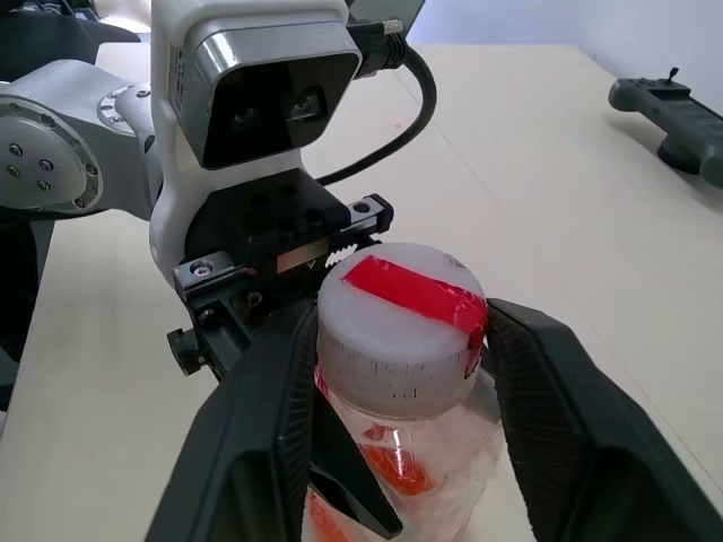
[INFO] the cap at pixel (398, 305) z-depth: 10 centimetres
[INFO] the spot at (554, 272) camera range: 37 centimetres
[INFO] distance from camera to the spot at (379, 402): 9 centimetres
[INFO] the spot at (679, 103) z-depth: 54 centimetres
